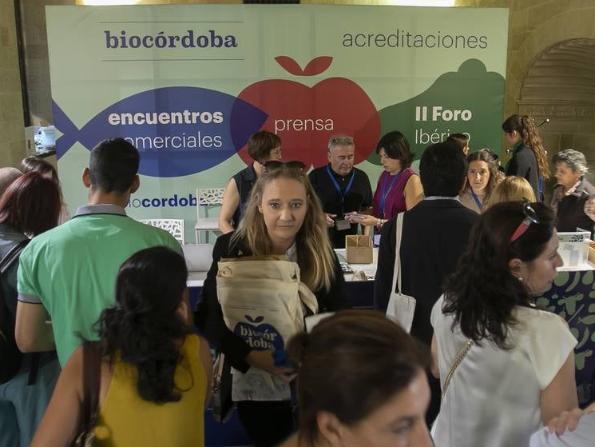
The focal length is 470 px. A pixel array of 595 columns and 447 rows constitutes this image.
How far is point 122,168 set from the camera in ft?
6.24

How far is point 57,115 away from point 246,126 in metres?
1.95

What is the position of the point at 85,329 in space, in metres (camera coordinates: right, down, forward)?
(-0.77, 0.38, 1.77)

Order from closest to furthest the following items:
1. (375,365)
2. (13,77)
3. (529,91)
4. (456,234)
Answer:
(375,365) → (456,234) → (13,77) → (529,91)

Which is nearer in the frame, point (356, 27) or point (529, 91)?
point (356, 27)

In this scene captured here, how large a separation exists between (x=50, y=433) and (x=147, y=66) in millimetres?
4318

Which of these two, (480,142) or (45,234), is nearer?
(45,234)

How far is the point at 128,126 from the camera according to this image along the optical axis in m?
4.97

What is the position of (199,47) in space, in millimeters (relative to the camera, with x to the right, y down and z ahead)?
(-1039, -1879, 4834)

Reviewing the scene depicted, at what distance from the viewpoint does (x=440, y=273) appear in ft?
6.97

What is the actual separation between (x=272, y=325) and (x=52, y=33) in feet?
14.3

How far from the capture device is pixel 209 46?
484 centimetres

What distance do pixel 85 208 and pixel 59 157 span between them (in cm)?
361

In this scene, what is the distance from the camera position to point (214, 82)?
4948 millimetres

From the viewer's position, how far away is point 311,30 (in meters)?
4.92

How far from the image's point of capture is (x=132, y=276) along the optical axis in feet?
4.15

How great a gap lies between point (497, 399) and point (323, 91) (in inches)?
165

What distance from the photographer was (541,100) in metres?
8.27

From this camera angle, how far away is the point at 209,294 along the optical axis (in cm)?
193

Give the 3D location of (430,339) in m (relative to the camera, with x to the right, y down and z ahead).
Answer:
(0.61, 0.52, 2.17)

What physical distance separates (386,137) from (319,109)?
1.72m

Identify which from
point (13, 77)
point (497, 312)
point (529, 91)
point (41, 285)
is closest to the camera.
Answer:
point (497, 312)

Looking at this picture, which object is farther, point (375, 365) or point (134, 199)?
point (134, 199)
